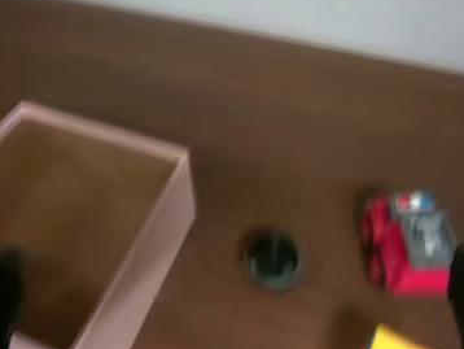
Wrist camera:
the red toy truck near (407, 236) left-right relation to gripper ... Right
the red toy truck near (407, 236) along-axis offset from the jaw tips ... 0.205 meters
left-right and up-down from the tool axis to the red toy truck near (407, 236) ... Right by 0.151 meters, down by 0.162 meters
